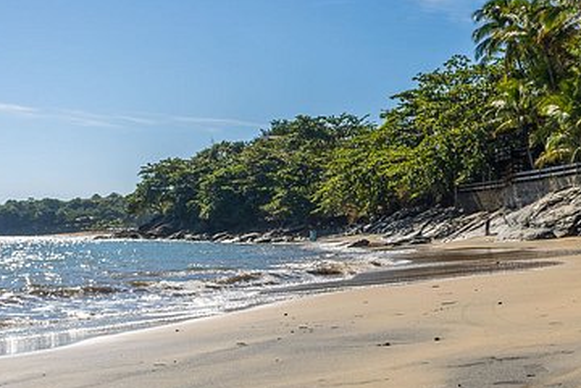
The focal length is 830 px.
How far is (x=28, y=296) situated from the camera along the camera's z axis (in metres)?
17.6

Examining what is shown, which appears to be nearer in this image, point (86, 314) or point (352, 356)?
point (352, 356)

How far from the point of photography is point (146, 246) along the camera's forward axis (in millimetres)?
64715

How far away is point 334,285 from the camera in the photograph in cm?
1784

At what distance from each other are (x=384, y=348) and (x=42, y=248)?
72.4m

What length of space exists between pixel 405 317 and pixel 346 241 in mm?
43595

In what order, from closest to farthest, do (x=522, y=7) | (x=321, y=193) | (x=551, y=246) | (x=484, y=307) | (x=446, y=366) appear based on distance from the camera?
1. (x=446, y=366)
2. (x=484, y=307)
3. (x=551, y=246)
4. (x=522, y=7)
5. (x=321, y=193)

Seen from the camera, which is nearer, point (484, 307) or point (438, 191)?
point (484, 307)

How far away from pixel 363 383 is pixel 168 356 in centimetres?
272

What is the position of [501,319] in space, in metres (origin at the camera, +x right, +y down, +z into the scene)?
(2.21, 1.31, 8.57)

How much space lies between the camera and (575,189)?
3551cm

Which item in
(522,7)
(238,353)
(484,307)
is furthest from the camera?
(522,7)

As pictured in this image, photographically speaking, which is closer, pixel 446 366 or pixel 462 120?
pixel 446 366

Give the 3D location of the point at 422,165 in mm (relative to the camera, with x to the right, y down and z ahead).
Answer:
(8002, -1710, 50058)

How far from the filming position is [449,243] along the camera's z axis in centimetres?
3908

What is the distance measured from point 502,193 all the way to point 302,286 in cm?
2941

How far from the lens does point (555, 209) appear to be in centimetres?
3476

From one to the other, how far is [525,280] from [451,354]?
8.08 metres

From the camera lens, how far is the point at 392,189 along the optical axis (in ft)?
187

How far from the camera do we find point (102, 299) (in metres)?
16.7

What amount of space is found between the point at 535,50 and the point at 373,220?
1981 centimetres

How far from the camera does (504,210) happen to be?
42.2 m

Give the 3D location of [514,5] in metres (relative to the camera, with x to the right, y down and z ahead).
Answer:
(12.95, -10.88, 47.54)
